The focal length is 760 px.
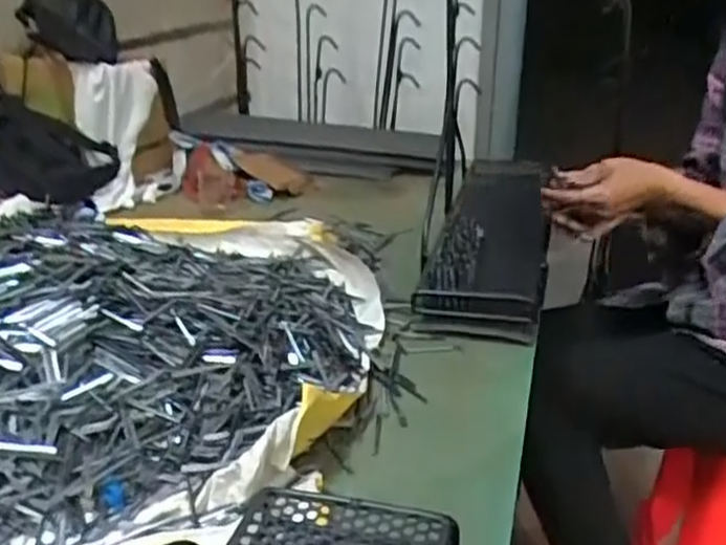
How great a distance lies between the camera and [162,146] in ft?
5.21

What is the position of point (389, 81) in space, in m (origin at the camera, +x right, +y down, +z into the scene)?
(0.078, -0.571, 2.275)

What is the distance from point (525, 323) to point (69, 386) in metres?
0.53

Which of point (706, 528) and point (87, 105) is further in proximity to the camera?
point (87, 105)

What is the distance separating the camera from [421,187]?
4.920ft

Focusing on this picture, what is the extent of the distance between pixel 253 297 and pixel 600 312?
0.51 metres

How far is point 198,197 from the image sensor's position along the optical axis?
1471mm

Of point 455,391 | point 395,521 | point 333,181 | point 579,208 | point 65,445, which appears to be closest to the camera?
point 395,521

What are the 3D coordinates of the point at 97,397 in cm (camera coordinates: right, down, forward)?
(-25.3, 12.0, 72.9)

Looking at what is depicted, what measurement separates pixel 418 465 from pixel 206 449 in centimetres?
19.5

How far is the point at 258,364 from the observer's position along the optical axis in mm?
792

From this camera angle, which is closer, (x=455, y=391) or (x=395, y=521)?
(x=395, y=521)

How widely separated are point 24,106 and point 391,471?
119.2cm

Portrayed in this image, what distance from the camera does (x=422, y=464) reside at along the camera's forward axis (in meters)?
0.71

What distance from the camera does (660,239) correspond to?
1.40 metres

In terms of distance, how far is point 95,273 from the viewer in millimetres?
853

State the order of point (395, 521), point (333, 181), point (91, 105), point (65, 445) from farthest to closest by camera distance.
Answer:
1. point (333, 181)
2. point (91, 105)
3. point (65, 445)
4. point (395, 521)

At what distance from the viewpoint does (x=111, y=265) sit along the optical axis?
87.4 cm

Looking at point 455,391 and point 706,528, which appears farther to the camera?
point 706,528

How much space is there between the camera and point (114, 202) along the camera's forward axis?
1.42 m

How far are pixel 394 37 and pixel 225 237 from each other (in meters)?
1.07

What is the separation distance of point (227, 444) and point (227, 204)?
863mm

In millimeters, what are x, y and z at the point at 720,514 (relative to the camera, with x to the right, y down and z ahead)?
(486, 328, 1034)
